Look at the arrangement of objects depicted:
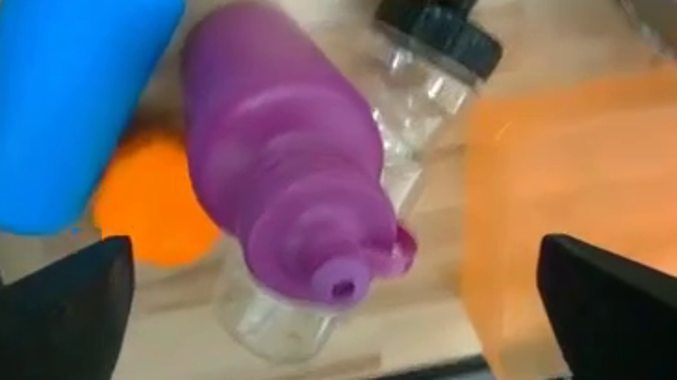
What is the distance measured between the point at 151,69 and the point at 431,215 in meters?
0.217

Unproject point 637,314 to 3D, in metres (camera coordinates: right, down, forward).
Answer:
(0.040, 0.017, 0.086)

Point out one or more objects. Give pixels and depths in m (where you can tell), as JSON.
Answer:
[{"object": "blue bottle", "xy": [58, 54], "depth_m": 0.237}, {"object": "orange ball", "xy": [151, 199], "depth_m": 0.296}, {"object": "clear jar", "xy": [416, 95]}, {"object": "purple bottle", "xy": [290, 175], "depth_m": 0.174}]

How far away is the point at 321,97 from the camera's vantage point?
207 mm

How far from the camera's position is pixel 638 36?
384 millimetres

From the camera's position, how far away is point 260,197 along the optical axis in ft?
0.567

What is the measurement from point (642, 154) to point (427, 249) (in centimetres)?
16.3

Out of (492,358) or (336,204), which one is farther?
(492,358)

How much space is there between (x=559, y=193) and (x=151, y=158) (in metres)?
0.280

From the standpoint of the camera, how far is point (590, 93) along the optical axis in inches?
14.84

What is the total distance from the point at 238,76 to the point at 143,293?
0.713 ft

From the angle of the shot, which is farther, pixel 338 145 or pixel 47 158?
pixel 47 158

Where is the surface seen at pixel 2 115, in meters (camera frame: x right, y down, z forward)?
(-0.144, -0.032, 0.243)

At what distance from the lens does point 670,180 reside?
1.480 feet

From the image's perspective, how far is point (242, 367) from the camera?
0.433 meters

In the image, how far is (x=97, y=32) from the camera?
238 mm

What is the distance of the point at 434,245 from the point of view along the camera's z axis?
1.387ft

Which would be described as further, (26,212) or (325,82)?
(26,212)
